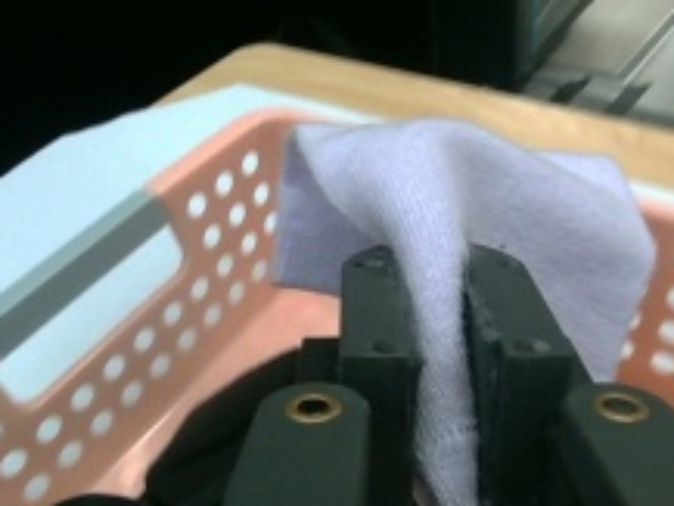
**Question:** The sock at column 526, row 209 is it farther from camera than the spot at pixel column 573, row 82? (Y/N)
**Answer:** N

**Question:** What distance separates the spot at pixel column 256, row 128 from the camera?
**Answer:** 0.272 m

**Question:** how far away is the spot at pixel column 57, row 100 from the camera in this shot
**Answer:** 1.155 m

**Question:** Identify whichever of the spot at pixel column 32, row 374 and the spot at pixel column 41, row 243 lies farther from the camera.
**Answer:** The spot at pixel column 41, row 243

